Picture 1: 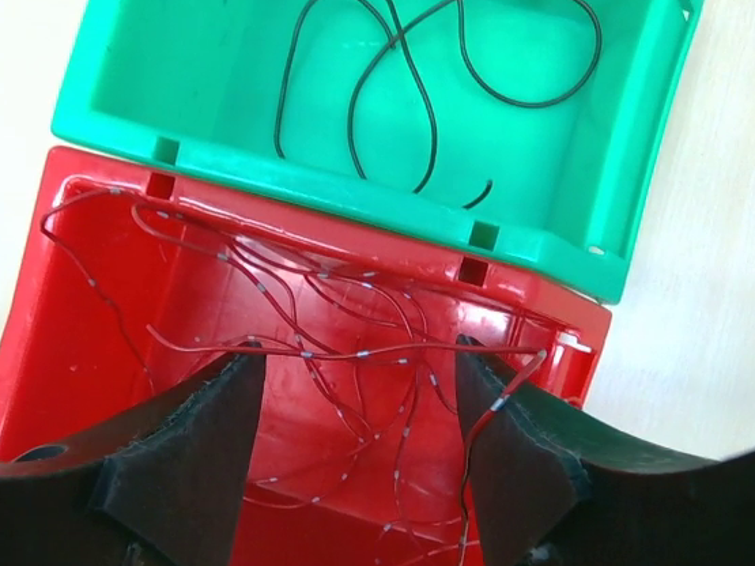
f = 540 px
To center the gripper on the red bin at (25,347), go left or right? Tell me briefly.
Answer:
Left, that's it.
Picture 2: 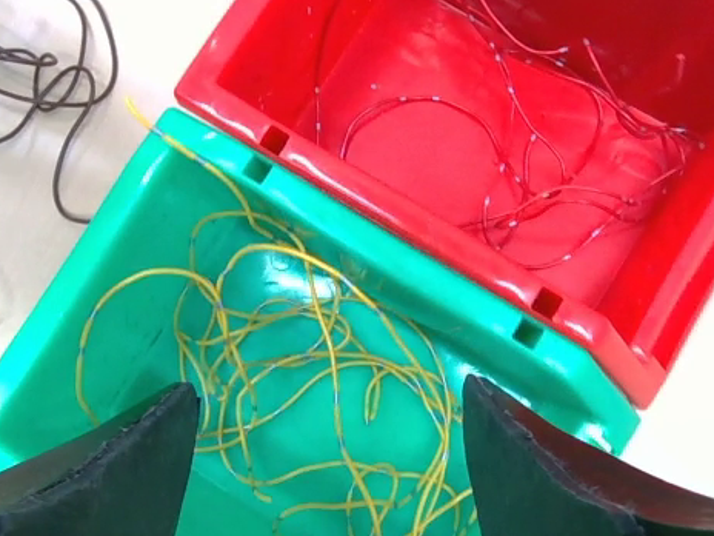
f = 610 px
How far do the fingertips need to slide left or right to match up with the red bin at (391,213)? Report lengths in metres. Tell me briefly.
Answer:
For the red bin at (391,213): 0.018 m right.
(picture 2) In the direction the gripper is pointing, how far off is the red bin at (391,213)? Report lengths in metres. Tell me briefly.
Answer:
Approximately 0.054 m.
